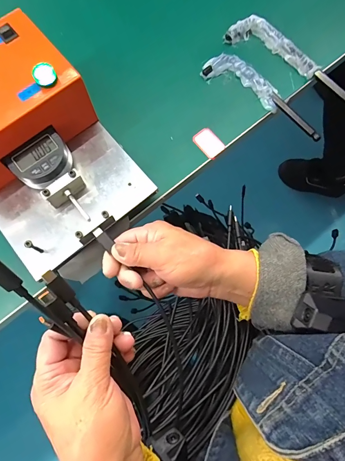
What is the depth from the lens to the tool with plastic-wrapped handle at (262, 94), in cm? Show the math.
Opposite edges: (201, 69), (319, 135)
Physical size across the line of sight ~ 16.0 cm
Size in the image = sqrt((319 - 201)**2 + (135 - 69)**2) = 135 px
Focal length ~ 310 px
Distance from the camera = focal length * physical size / size in the image = 310 * 16.0 / 135 = 36.7 cm
